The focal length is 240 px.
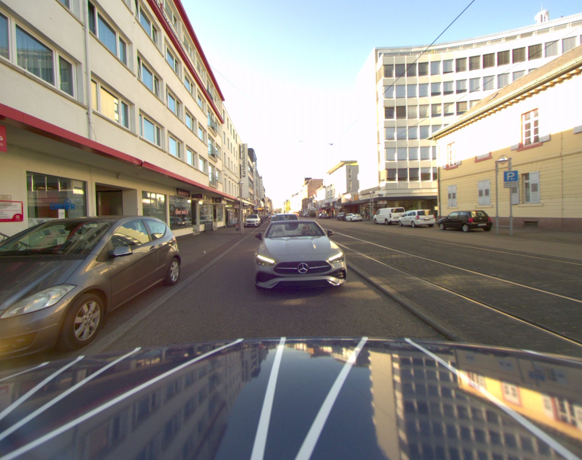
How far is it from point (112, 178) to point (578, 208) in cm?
2333

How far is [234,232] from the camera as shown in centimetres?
2278

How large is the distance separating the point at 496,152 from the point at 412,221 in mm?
7834

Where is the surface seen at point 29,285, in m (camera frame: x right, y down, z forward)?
(-2.98, 0.63, 2.70)

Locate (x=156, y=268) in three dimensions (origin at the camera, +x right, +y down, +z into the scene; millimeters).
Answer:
(-2604, 730, 4658)

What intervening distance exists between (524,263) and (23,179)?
13619 millimetres

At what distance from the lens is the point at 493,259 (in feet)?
25.3

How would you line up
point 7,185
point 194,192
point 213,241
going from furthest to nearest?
point 194,192 → point 213,241 → point 7,185

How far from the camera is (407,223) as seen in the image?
935 inches

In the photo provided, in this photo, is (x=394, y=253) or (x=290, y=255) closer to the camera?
(x=290, y=255)

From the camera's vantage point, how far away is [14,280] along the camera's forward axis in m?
2.70

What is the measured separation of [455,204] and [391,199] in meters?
13.4

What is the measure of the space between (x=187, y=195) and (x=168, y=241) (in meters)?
12.5

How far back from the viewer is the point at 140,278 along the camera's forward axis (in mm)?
4042

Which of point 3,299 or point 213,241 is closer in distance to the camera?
point 3,299

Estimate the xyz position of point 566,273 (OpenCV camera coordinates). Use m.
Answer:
(6.48, 1.00, 5.97)

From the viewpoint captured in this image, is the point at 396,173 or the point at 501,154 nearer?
the point at 501,154

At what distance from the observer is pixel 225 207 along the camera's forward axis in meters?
29.3

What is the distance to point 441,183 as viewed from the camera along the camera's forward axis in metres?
24.7

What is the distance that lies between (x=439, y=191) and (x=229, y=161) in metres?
26.0

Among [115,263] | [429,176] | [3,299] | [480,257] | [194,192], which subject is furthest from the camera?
[429,176]

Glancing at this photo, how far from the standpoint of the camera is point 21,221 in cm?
589

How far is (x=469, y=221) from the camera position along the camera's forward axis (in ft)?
53.0
